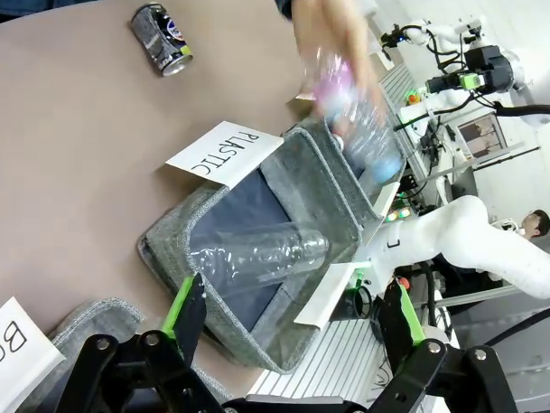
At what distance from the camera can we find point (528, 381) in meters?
1.90

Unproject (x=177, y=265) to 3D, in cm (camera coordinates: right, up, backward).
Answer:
(-9.8, -5.9, -31.6)

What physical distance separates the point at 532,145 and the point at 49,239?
2.98 meters

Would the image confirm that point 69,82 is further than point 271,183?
No

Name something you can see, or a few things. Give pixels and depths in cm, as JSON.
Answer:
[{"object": "black can", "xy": [163, 40], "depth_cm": 40.4}]

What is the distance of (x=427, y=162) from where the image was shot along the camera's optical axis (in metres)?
1.85

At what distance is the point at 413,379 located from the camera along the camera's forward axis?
0.08 meters

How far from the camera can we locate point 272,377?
60.8cm

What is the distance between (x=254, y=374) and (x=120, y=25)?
21.58 inches

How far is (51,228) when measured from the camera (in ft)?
0.95

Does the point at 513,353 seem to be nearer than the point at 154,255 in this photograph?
No

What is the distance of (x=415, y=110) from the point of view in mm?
1616

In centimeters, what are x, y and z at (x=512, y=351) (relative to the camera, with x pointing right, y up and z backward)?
(212.0, -127.9, -216.0)

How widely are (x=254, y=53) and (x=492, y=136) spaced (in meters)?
2.25

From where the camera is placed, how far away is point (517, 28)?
1.78 metres

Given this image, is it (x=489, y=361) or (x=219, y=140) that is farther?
(x=219, y=140)

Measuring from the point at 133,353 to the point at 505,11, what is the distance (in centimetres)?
295.5

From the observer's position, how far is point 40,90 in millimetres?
302
